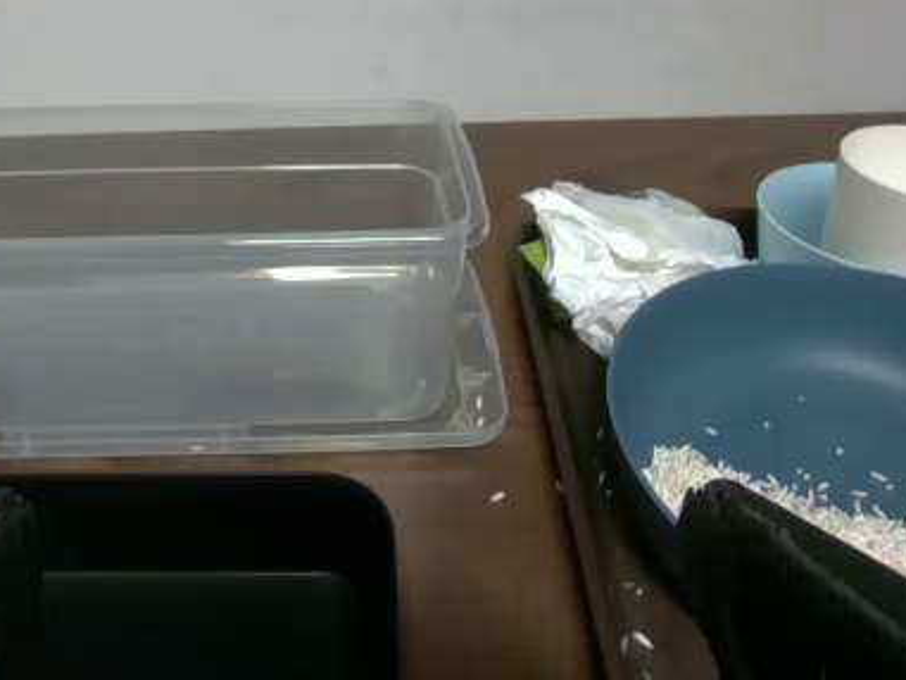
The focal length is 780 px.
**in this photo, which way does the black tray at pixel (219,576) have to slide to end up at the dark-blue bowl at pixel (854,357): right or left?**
Right.

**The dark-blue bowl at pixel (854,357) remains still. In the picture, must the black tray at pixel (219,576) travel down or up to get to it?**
Up.

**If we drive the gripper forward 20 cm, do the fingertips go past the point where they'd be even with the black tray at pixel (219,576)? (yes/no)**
Yes.

